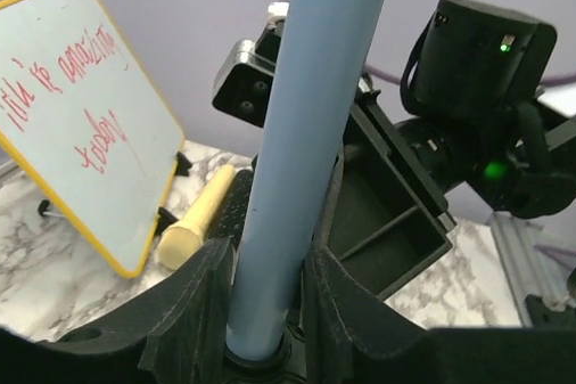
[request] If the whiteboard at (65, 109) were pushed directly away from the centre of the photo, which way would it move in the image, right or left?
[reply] Left.
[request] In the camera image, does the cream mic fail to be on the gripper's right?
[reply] Yes.
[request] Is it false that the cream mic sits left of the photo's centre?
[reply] No.
